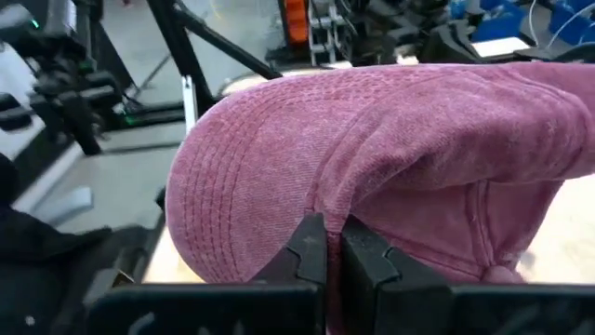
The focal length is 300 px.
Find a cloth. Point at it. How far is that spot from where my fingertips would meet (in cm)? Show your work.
Where the fingertips would meet: pixel (328, 219), depth: about 10.9 cm
Cloth: pixel (437, 149), depth: about 10.7 cm
Forward = object depth - fingertip depth = 10.7 - 10.9 = -0.2 cm
Right of the fingertips: about 3.9 cm
Down from the fingertips: about -2.5 cm
Distance = sqrt(forward^2 + right^2 + down^2) = sqrt((-0.2)^2 + 3.9^2 + (-2.5)^2) = 4.6 cm
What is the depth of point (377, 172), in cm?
9.9
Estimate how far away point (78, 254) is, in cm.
45.5
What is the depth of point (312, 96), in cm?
13.1
